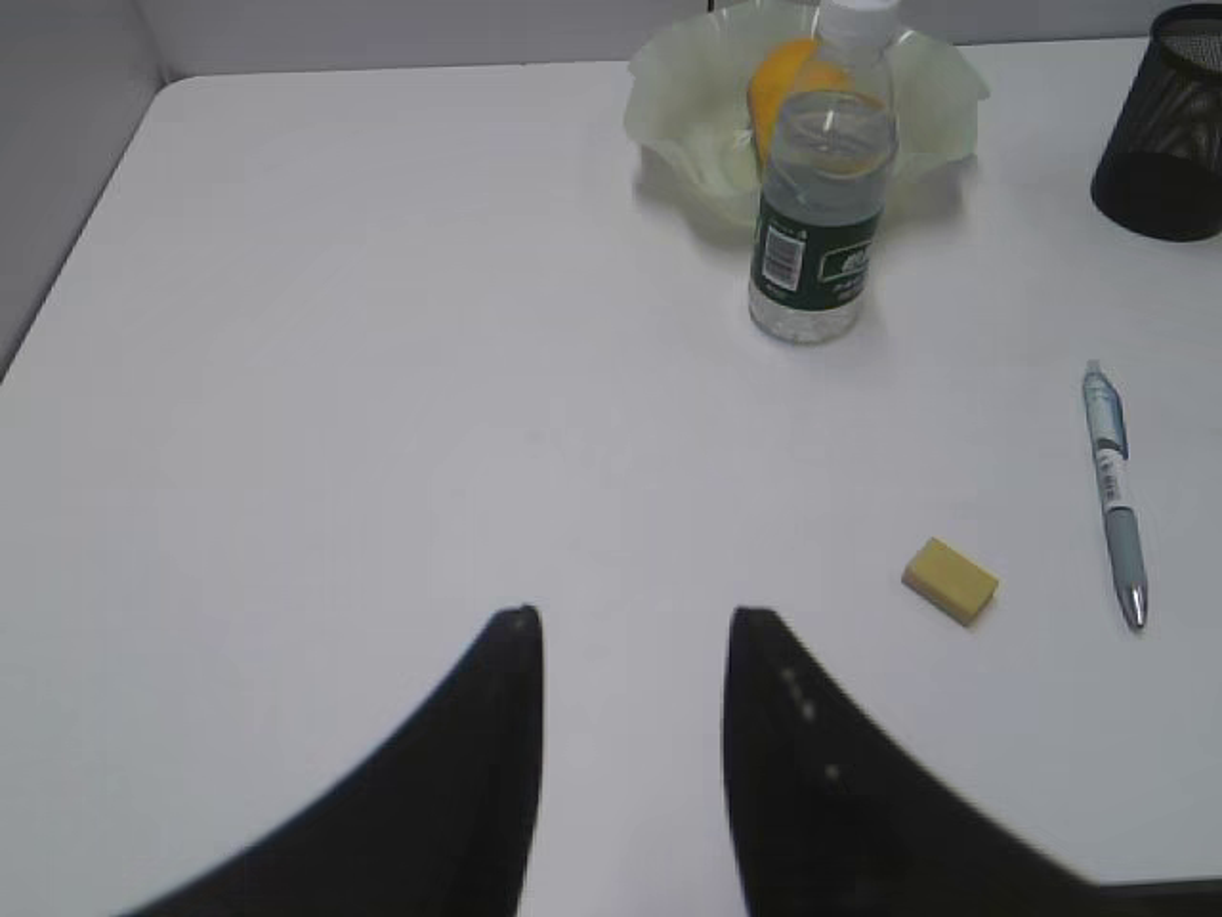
Operator: How much is the distance from the eraser seen at (951, 581) to the blue pen seen at (1112, 491), in centimeters? Reply in plain English.
Robot: The straight-line distance between the eraser seen at (951, 581) and the blue pen seen at (1112, 491) is 9.3 centimeters.
Operator: What's the minimum gripper opening that fits around the eraser seen at (951, 581), in centimeters? Reply in plain English.
Robot: The physical width of the eraser seen at (951, 581) comes out to 2.3 centimeters.
Operator: Can you tell how far the bottle seen at (823, 211) is from the camera, in centimeters? Reply in plain English.
Robot: The z-distance from the camera to the bottle seen at (823, 211) is 42.8 centimeters.
